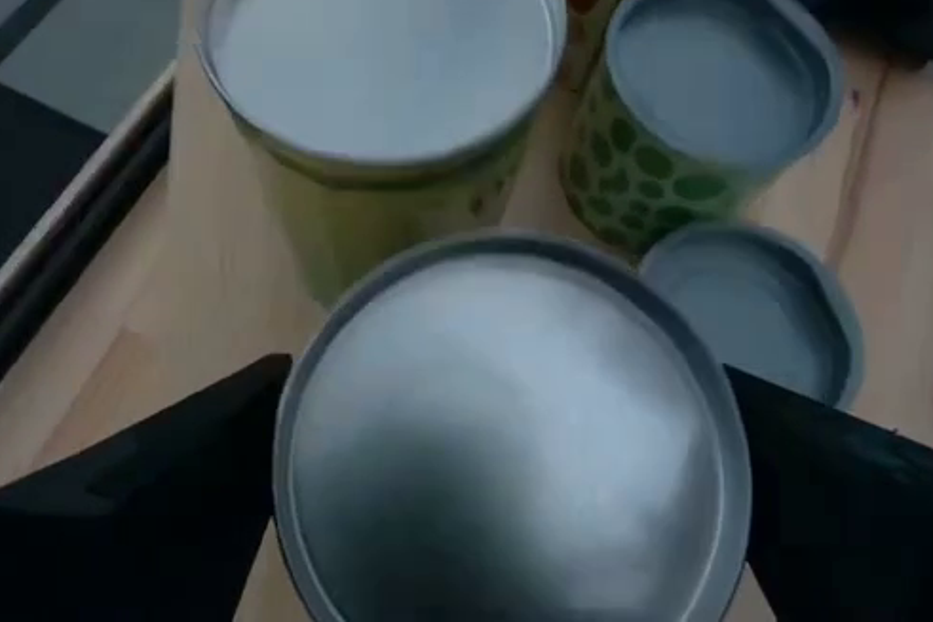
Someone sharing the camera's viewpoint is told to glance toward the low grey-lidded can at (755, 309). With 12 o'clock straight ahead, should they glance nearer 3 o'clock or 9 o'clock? 3 o'clock.
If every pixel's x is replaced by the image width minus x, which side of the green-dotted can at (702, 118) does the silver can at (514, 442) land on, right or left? Right.
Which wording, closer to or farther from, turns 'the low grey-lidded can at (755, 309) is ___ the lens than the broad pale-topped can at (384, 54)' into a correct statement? Farther from.
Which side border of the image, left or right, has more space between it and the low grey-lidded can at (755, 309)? Left.
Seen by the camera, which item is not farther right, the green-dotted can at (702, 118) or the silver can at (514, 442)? The silver can.
